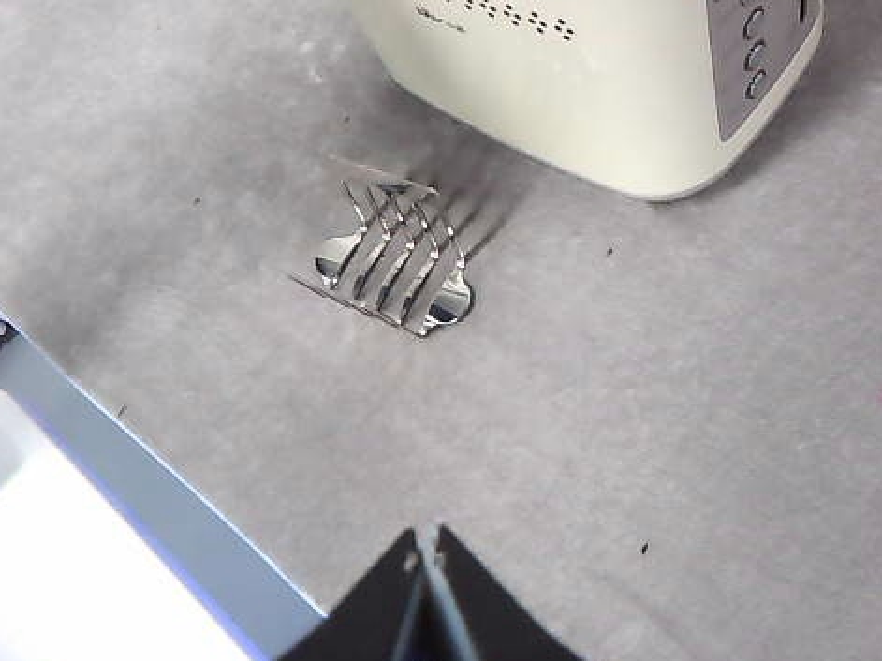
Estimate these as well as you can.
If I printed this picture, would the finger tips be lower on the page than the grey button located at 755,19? yep
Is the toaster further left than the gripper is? nope
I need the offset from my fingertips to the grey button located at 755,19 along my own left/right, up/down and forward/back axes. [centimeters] right: 13.9 cm, then up: 8.7 cm, then forward: 28.8 cm
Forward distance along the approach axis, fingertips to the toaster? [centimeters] 27.1 cm
